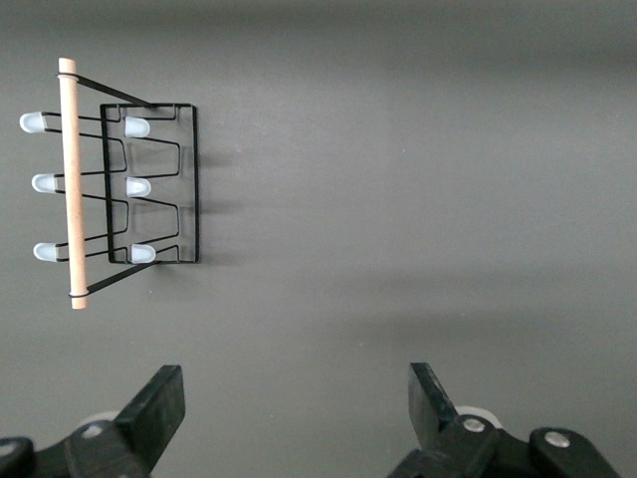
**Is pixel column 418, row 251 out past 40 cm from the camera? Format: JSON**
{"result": true}

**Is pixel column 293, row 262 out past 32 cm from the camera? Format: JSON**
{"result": true}

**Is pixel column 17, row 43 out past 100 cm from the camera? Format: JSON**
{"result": false}

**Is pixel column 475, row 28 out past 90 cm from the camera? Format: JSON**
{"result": false}

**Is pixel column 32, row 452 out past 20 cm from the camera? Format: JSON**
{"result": false}

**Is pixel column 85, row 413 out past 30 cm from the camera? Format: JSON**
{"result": true}

